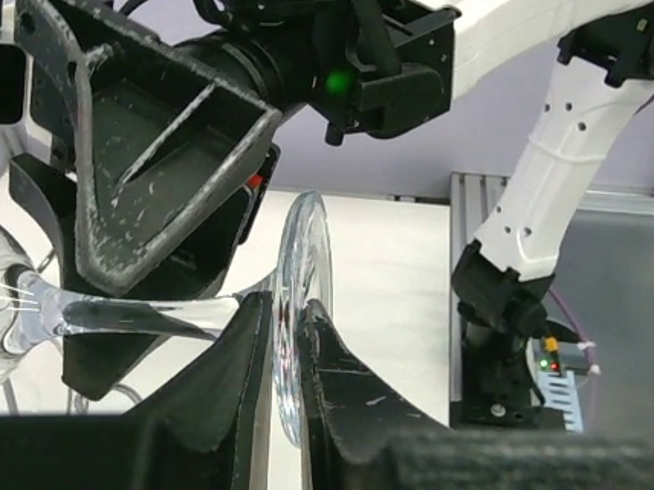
Which is nearer in depth, the spot at pixel column 537, row 217 or the spot at pixel column 471, row 72?
=> The spot at pixel column 471, row 72
Does the spot at pixel column 67, row 229 fall at a range of less than 500 millimetres from the camera?
=> Yes
If I drew a straight line from the spot at pixel column 537, row 217 to the spot at pixel column 414, row 396, how long would it be in mm?
=> 235 millimetres
What's the range from the camera to the spot at pixel column 416, row 185 in mm?
=> 939 millimetres
Let me know whether the spot at pixel column 414, row 396 is farther from the camera than 1000 millimetres.
=> No
Depth of the spot at pixel column 38, row 45 from the viewer in mm?
=> 197 millimetres
The spot at pixel column 67, row 229 and the spot at pixel column 471, row 72: distance in mm?
=> 241 millimetres
i need the depth for the spot at pixel column 598, row 3
Use mm.
=> 383 millimetres
